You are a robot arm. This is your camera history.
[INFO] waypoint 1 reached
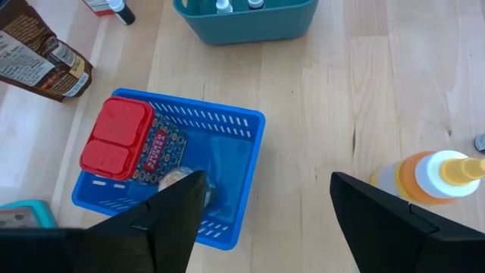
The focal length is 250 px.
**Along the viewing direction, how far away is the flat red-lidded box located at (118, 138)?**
around 7.6 inches

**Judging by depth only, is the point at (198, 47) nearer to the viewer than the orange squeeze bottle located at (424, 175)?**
no

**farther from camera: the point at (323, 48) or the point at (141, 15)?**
the point at (141, 15)

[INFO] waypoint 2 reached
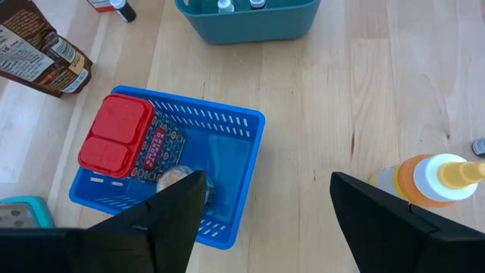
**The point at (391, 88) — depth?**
around 10.1 inches

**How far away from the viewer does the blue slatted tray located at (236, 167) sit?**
around 10.0 inches

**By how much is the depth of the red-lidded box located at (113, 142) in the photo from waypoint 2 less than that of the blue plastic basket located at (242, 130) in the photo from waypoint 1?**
1.9 inches

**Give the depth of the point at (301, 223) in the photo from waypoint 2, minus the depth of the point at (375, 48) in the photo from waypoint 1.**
-1.5 inches

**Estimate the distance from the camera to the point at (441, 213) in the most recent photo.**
around 8.6 inches

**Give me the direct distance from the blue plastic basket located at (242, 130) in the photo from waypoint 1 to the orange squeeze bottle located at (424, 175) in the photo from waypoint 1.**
around 5.9 inches

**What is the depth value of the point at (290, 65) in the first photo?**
around 11.0 inches

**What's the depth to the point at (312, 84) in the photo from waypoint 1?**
around 10.6 inches

